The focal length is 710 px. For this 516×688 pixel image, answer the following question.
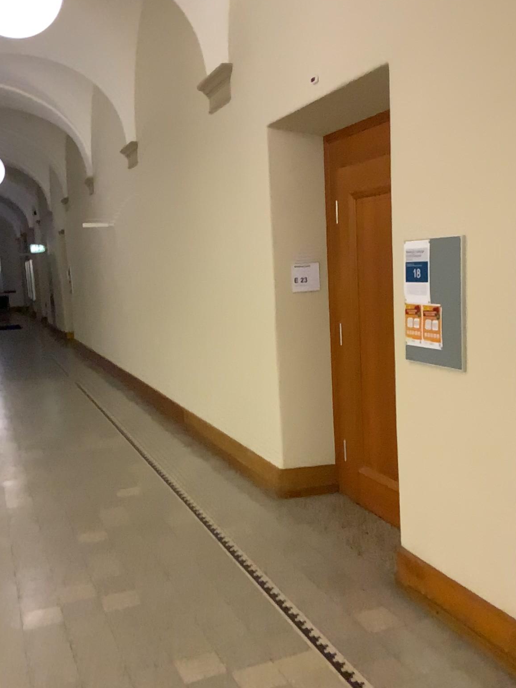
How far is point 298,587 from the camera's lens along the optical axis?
3.81 meters

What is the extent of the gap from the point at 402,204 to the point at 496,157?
24.9 inches

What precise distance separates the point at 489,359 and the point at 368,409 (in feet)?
6.09

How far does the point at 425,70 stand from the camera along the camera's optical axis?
10.5 ft

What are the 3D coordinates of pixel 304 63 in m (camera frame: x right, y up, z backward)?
(0.28, 1.69, -4.31)

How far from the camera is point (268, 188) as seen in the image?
4.91 metres

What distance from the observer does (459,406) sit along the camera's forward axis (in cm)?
321

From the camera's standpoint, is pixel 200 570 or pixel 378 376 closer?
pixel 200 570

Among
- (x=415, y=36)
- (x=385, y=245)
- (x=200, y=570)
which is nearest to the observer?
(x=415, y=36)

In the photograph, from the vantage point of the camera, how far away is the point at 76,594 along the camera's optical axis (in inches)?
151

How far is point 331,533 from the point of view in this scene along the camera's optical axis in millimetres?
4553

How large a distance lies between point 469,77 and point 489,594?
7.24 ft

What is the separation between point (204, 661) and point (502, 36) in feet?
9.40

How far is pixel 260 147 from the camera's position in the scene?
4945mm

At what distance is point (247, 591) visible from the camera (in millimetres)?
3797

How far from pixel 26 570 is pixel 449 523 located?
8.04 ft

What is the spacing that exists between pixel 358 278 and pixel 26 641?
2917 mm

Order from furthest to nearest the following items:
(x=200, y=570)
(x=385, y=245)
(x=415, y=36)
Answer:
(x=385, y=245)
(x=200, y=570)
(x=415, y=36)

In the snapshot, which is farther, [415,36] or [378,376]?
[378,376]

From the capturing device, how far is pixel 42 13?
3.50 m

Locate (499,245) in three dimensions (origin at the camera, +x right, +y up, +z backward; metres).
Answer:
(0.97, 0.40, -2.87)

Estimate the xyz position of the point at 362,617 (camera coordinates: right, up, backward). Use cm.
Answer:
(51, -134, -346)
